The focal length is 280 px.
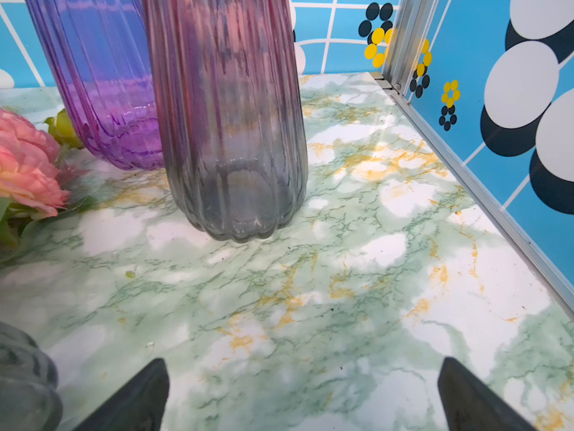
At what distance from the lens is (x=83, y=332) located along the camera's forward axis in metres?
0.169

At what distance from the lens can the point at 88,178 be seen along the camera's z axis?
0.818 feet

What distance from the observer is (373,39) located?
427 millimetres

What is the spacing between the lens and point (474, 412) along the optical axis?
0.069m

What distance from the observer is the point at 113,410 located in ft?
0.253

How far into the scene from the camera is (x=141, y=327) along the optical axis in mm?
172

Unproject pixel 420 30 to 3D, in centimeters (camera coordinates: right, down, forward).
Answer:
(19.7, -25.5, 40.3)

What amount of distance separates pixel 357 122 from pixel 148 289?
276 mm

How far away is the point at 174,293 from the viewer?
7.37 inches

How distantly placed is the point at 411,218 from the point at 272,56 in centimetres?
17.4

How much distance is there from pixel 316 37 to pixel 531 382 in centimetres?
43.1

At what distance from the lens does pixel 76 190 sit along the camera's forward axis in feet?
0.786

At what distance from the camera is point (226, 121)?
149 mm

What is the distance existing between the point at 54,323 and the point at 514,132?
43.9 centimetres

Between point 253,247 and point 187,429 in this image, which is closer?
point 187,429

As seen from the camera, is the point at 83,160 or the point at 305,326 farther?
the point at 83,160

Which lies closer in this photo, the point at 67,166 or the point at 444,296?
the point at 444,296

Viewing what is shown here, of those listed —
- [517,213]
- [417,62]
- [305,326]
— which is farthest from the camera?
[417,62]

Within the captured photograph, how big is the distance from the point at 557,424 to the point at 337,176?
0.701 feet

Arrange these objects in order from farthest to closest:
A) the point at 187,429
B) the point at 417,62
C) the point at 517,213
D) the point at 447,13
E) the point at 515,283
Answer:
the point at 417,62 → the point at 447,13 → the point at 517,213 → the point at 515,283 → the point at 187,429

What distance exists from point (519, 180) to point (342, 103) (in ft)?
0.713

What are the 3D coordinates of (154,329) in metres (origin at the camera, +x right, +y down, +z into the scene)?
(-0.080, 0.065, 0.172)

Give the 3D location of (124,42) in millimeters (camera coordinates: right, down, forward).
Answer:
(-112, -111, 194)
